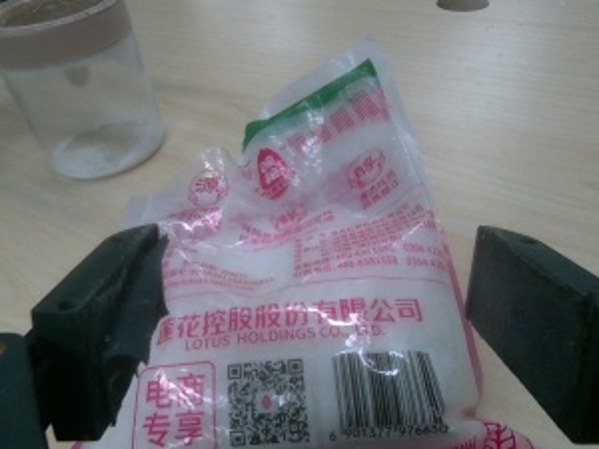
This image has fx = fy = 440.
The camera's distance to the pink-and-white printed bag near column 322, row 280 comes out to 13.7 centimetres.
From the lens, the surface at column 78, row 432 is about 6.7 centimetres away.
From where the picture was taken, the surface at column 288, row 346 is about 12.3 centimetres away.
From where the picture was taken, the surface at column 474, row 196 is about 23.6 centimetres away.
